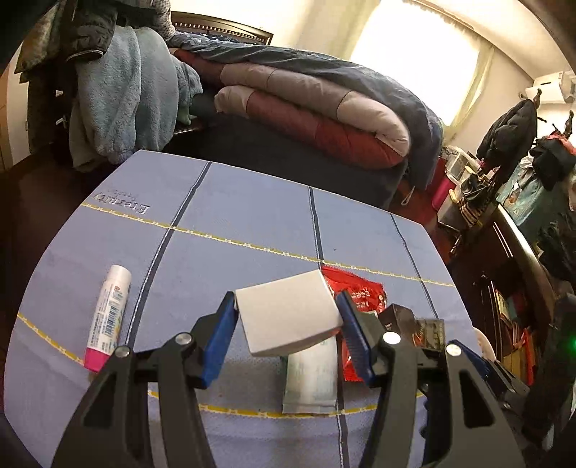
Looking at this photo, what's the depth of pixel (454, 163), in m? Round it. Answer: 1.72m.
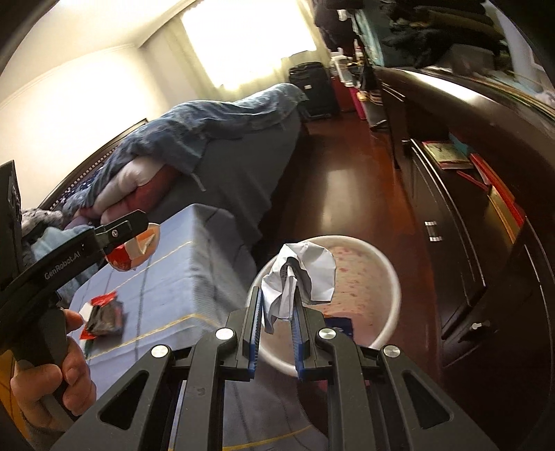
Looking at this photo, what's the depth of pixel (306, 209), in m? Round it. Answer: 1.15m.
